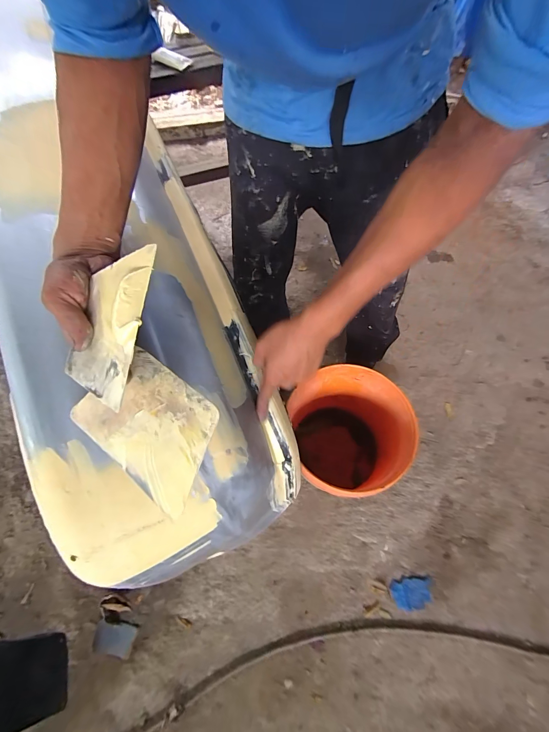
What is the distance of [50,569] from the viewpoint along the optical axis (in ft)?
2.914

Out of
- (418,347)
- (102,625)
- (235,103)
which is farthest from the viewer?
(418,347)

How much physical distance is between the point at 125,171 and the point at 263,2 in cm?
19.6

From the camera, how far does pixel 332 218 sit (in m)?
0.607

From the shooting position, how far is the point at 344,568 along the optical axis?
0.885 metres

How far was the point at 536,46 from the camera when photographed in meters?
0.190

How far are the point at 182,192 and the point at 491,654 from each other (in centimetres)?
132.2

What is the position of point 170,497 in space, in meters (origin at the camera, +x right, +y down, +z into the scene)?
(-0.086, 0.108, 0.252)

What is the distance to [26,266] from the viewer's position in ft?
1.158

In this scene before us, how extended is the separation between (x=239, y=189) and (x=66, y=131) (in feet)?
1.015

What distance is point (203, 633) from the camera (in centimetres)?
83.8

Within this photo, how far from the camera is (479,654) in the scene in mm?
802

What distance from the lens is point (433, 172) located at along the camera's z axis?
28.0 centimetres

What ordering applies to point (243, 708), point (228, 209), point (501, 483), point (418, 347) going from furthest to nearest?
point (228, 209), point (418, 347), point (501, 483), point (243, 708)

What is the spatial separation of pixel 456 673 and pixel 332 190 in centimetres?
119.3

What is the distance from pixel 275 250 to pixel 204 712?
3.688 feet

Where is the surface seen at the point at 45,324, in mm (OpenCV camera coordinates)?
(-255, -46, 340)

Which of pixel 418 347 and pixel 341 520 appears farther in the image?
pixel 418 347

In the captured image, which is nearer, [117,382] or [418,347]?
[117,382]

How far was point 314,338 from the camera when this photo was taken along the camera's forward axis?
1.219 feet

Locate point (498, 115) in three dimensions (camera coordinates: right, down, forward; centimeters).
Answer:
(16.9, -18.9, 23.0)

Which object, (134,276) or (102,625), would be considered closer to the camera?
(134,276)

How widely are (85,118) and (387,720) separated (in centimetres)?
130.4
